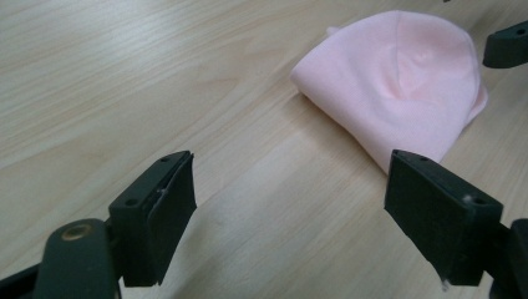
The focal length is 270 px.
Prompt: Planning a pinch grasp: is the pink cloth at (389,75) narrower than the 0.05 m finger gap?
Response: Nope.

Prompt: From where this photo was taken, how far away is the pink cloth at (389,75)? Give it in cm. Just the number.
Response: 14.6

